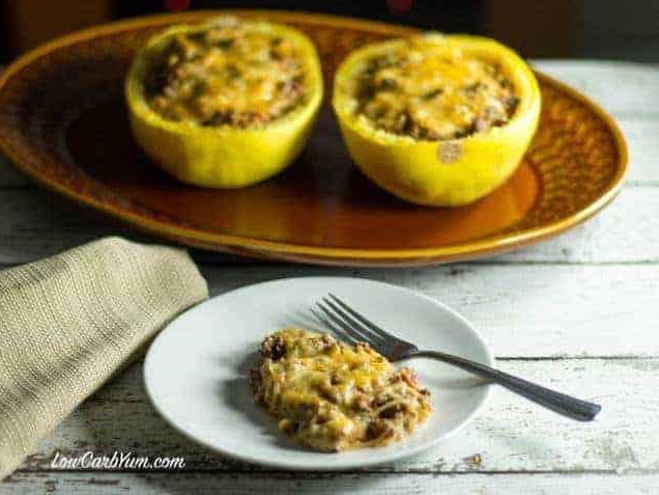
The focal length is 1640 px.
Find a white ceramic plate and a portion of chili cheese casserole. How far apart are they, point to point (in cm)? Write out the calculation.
White ceramic plate: at (265, 308), depth: about 97.4 cm
Portion of chili cheese casserole: at (337, 392), depth: about 85.8 cm
Gap across the image: about 5.5 cm
Depth gap = 97.4 - 85.8 = 11.6 cm
Distance = sqrt(gap across the image^2 + depth gap^2) = sqrt(5.5^2 + 11.6^2) = 12.8 cm
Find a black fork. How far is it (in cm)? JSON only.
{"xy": [407, 350], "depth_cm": 92.5}
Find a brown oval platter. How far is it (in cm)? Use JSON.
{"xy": [316, 187], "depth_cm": 116.0}
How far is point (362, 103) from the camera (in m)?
1.14
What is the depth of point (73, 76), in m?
1.29
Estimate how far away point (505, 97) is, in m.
1.13
